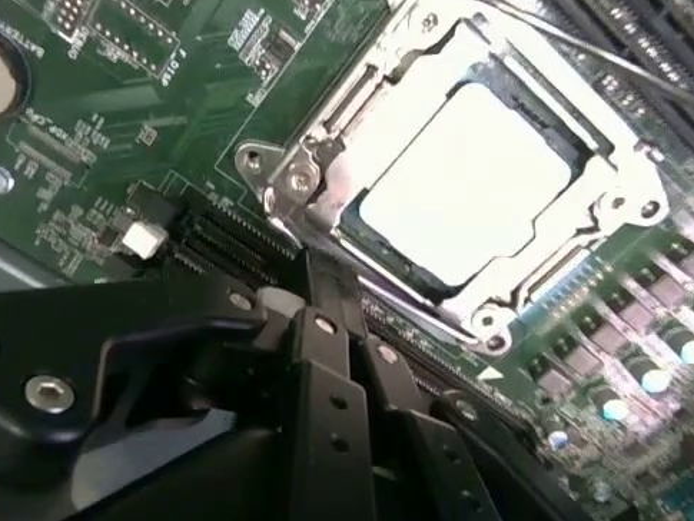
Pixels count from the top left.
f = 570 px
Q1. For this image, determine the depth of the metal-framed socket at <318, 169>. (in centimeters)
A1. 14.6 centimeters

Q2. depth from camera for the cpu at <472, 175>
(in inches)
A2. 5.7 inches

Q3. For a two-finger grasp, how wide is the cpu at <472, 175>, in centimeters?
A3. 4.4 centimeters

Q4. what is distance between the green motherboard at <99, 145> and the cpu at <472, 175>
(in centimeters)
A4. 9.8 centimeters

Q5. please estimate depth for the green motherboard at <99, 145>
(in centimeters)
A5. 15.0 centimeters

